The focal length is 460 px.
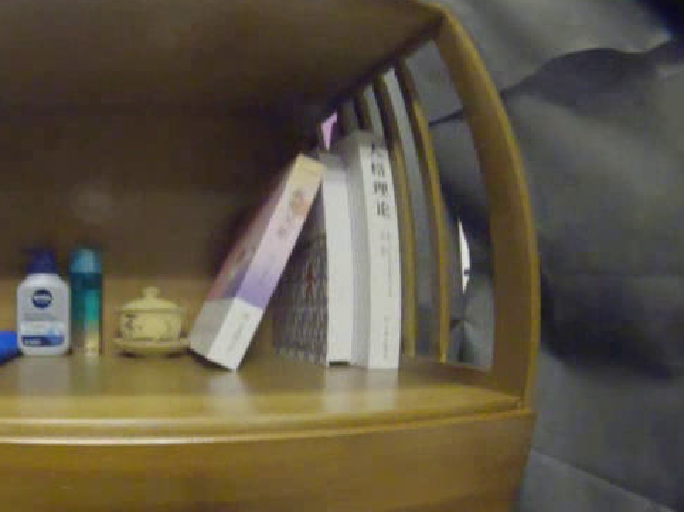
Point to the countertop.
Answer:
[123, 396]

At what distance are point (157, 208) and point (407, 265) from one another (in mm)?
313

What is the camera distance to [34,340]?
396 mm

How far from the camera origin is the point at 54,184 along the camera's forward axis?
1.580 ft

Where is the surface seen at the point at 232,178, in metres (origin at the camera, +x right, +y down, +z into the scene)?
(-0.137, -0.120, 0.596)

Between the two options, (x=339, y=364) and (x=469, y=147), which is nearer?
(x=339, y=364)

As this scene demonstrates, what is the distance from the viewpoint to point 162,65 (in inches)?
17.62

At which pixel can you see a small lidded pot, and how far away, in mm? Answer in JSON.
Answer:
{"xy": [152, 318], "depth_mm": 433}

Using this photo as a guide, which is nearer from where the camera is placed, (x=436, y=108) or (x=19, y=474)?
(x=19, y=474)

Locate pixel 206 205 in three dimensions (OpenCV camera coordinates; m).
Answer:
(-0.169, -0.076, 0.570)

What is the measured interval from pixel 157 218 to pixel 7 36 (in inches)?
12.54

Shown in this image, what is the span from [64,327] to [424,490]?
16.08 inches

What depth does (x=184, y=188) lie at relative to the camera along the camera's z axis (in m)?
0.561

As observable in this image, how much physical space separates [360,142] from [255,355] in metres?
0.294

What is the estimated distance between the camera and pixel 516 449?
279 mm

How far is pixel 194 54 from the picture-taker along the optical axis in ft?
1.437

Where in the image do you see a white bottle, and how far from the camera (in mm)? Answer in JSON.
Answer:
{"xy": [43, 309], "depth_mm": 409}

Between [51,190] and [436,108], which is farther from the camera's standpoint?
[436,108]

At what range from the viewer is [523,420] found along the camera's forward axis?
0.286 meters

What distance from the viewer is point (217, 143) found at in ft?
1.960
